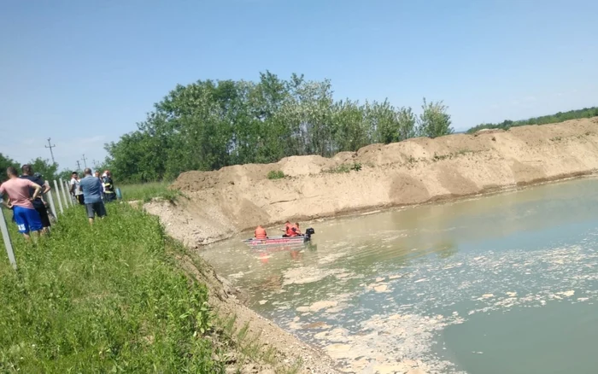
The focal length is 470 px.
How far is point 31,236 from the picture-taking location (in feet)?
35.3

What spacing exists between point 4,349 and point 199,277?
5.42m

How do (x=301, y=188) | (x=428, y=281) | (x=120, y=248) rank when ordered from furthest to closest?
(x=301, y=188) > (x=428, y=281) > (x=120, y=248)

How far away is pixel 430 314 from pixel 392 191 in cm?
2291

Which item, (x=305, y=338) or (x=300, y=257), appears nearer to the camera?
(x=305, y=338)

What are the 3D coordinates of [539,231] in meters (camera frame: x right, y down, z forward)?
(8.50, 1.59, 16.70)

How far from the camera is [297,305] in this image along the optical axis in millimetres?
12117

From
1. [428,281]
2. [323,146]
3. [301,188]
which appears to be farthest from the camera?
[323,146]

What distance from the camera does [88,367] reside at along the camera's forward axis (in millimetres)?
4867

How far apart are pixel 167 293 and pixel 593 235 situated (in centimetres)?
1391

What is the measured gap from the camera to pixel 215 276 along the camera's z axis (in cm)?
1316

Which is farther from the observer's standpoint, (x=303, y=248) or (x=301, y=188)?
(x=301, y=188)

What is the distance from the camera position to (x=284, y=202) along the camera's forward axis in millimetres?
32281

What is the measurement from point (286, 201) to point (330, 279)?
1842 cm

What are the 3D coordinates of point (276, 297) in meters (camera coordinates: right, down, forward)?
(-0.63, 3.08, 13.14)

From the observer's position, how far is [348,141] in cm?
4472

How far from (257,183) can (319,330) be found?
24.3 meters

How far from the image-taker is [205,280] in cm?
1084

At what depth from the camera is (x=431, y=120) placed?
47969mm

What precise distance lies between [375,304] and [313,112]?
35.7 metres

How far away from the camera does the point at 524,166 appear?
35.2 m

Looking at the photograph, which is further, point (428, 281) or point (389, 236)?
point (389, 236)

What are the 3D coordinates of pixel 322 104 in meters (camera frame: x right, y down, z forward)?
(2.47, -8.68, 49.72)
